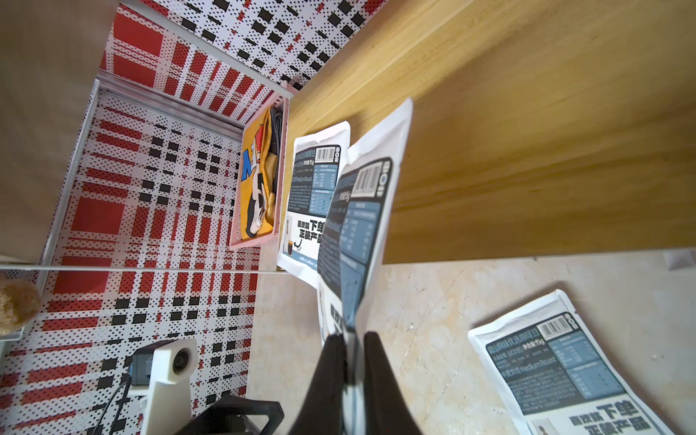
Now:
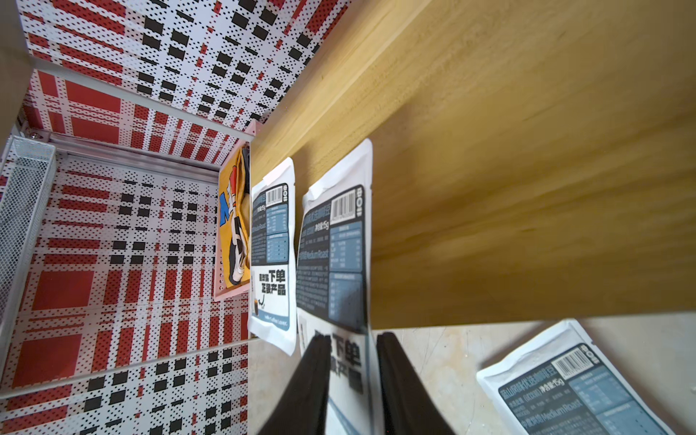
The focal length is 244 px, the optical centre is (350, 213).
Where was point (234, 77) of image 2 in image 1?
[271, 36]
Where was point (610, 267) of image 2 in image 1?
[594, 217]
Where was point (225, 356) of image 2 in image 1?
[234, 301]
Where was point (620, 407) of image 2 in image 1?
[588, 364]
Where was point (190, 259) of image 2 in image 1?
[210, 208]
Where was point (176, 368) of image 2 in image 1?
[190, 303]
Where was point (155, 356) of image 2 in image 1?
[173, 290]
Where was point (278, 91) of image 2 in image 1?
[311, 56]
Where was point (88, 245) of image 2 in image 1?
[120, 180]
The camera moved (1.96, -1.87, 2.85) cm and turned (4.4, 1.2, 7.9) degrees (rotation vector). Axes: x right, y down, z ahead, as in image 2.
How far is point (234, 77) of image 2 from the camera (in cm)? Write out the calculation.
In image 1: (271, 36)
Lens distortion: small, but non-square pixels can throw off triangulation
Depth by eye ≈ 48.6 cm
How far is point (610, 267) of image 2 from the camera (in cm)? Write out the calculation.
In image 1: (594, 217)
Lens distortion: small
Corrected for the turn = (594, 217) rotated by (-4.4, -1.2, -7.9) degrees = (583, 203)
Parallax in y = 203 − 267 = -64 px
Pixels from centre = 203 − 213 = -10 px
Depth = (focal length × move down − pixels from centre × move ahead) ÷ parallax = (244 × (-1.87) − (-10) × 2.85) ÷ (-64) = (-456.28 − (-28.5)) ÷ (-64) = -427.78 ÷ (-64) = 6.7 cm
